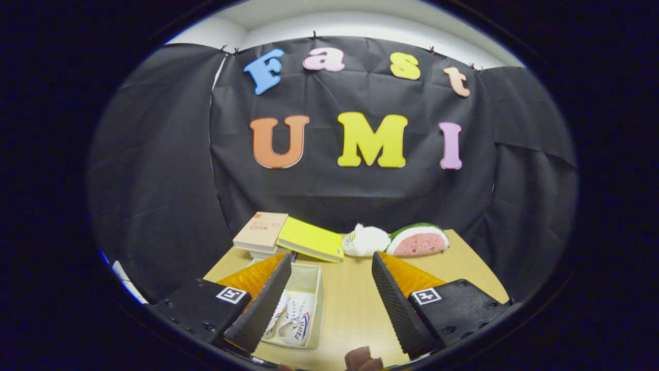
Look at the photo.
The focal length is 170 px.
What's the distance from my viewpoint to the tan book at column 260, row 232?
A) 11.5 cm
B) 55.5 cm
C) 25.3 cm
B
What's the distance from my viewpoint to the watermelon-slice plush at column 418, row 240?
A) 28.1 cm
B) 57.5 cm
B
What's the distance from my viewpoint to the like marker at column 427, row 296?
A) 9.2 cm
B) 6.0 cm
B
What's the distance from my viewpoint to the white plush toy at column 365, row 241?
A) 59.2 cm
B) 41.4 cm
A
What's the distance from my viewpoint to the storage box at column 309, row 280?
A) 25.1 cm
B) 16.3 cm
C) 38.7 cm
C
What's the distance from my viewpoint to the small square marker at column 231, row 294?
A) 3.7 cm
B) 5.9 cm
B
